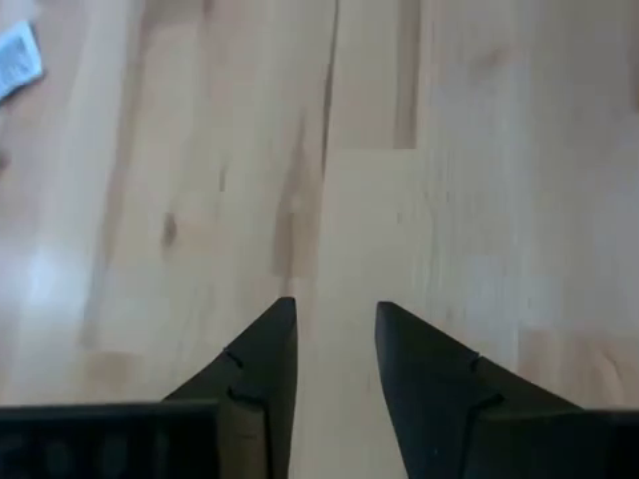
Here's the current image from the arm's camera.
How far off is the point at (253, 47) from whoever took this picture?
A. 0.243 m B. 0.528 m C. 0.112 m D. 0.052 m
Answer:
A. 0.243 m
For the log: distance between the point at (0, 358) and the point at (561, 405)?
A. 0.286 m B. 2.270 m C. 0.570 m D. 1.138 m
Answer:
A. 0.286 m
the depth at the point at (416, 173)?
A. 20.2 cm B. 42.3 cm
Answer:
A. 20.2 cm
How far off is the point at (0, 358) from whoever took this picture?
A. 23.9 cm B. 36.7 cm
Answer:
A. 23.9 cm
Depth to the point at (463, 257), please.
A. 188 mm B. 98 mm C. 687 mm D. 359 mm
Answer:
A. 188 mm
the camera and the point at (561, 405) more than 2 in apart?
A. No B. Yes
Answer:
B. Yes
